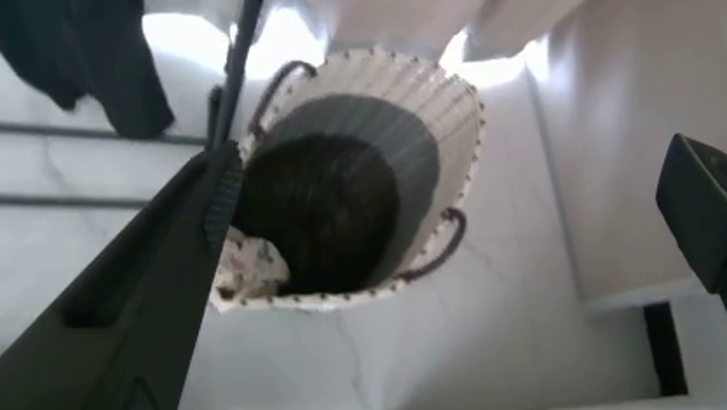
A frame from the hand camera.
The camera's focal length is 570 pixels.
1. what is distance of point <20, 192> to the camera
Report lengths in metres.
About 1.069 m.
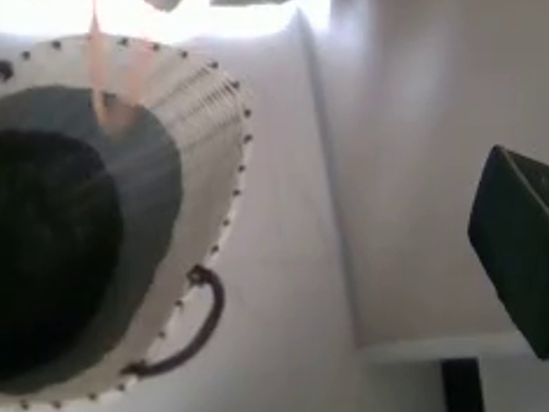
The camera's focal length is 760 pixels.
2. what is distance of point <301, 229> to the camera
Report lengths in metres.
About 1.440 m.
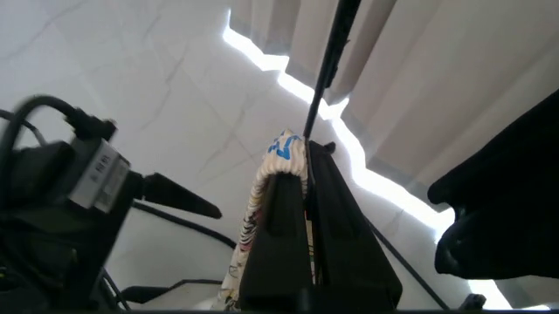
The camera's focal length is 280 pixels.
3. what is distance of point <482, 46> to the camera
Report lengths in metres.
About 0.726 m.
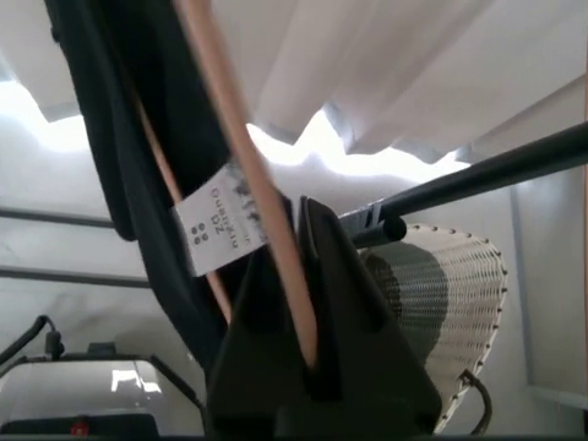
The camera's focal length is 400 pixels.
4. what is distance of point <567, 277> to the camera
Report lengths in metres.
About 1.183 m.
